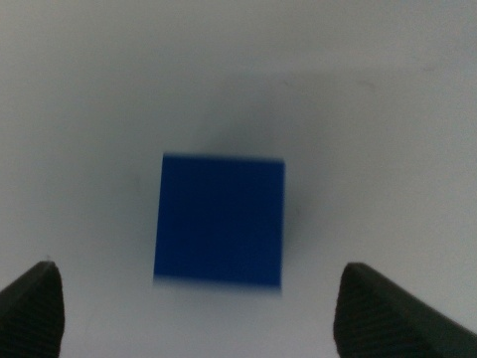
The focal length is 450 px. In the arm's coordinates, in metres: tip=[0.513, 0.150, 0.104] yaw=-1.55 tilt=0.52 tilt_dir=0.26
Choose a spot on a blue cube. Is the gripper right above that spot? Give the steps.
Blue cube: pixel (219, 233)
Where the gripper would land: (212, 281)
Offset right in the image ~ 0.003 m
Offset up in the image ~ 0.019 m
Image right, in the arm's axes = (cos(yaw), sin(yaw)) = (cos(-1.55), sin(-1.55)) = (0.021, -1.000)
Image up, in the arm's axes = (-sin(yaw), cos(yaw)) = (1.000, 0.021)
Move = offset right * image right + offset up * image up = 0.003 * (0.021, -1.000) + 0.019 * (1.000, 0.021) = (0.019, -0.003) m
New position = tip + move = (0.513, 0.150) + (0.019, -0.003) = (0.532, 0.147) m
Distance to move = sqrt(0.019**2 + (-0.003)**2) = 0.019 m
Lined up (within 0.02 m)? 0.019 < 0.02, so yes
